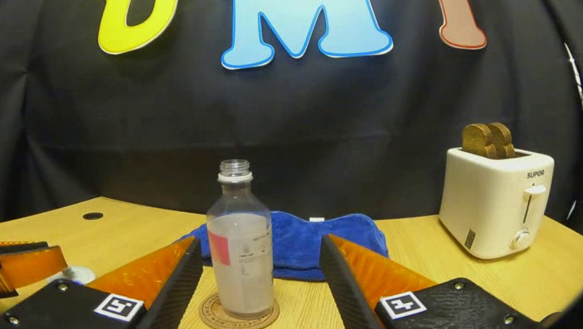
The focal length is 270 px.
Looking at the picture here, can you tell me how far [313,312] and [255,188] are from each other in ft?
1.134

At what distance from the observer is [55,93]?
0.603 meters

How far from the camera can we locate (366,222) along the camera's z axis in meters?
0.427

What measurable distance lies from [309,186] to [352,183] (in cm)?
8.9

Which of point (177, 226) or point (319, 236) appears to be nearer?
point (319, 236)

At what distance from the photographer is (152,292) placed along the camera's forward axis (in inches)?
3.35

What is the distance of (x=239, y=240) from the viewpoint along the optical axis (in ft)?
0.692

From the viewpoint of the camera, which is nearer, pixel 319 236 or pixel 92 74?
pixel 319 236

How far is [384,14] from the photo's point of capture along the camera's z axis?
1.395 ft

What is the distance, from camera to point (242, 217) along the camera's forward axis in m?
0.212

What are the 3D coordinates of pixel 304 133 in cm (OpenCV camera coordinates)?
(2.6, -6.9, 51.3)

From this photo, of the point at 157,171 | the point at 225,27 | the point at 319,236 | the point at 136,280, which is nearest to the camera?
the point at 136,280

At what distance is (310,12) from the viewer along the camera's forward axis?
455mm

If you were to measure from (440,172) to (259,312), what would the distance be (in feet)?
1.469

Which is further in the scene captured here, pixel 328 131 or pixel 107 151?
pixel 107 151

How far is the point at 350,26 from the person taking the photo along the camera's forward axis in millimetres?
446

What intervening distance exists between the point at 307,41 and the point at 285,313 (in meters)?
0.525

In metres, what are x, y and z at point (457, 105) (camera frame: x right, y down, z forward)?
(0.346, -0.121, 0.441)

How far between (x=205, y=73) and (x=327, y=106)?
0.279 meters

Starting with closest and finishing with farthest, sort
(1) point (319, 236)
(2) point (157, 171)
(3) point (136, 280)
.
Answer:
(3) point (136, 280) < (1) point (319, 236) < (2) point (157, 171)

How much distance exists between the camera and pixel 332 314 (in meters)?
0.252

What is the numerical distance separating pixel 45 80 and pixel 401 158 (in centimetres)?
121.2

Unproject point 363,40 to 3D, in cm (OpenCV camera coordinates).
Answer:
(15.2, -27.2, 44.8)
